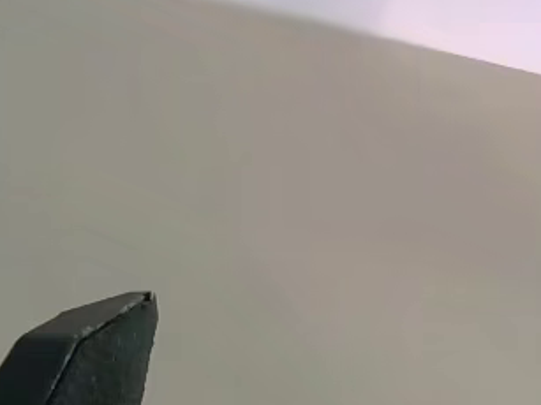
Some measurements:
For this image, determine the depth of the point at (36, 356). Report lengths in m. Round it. 0.07 meters
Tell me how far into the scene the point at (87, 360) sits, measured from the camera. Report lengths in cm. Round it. 8 centimeters
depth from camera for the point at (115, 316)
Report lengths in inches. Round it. 3 inches
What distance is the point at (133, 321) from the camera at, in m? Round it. 0.09 meters
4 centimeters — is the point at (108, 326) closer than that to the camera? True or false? false
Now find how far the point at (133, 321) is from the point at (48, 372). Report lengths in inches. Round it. 1 inch
